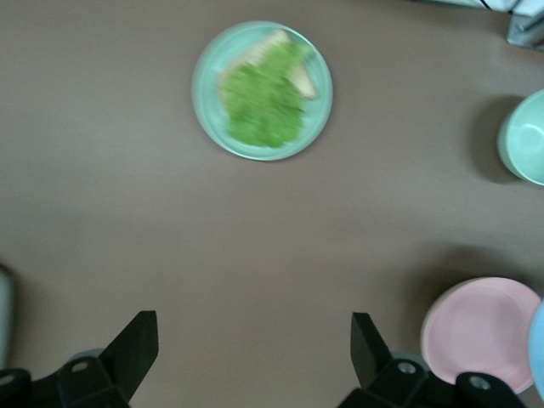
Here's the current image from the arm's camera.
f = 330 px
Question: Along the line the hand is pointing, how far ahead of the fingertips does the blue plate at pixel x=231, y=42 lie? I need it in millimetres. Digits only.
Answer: 347

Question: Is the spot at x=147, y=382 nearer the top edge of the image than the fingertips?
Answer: no

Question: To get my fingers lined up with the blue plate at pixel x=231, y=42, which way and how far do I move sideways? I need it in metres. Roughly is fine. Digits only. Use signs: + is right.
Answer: -0.05

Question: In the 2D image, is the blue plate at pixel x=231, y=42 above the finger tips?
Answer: yes

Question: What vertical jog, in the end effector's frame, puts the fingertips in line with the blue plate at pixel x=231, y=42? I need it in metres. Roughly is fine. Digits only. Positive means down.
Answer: -0.28

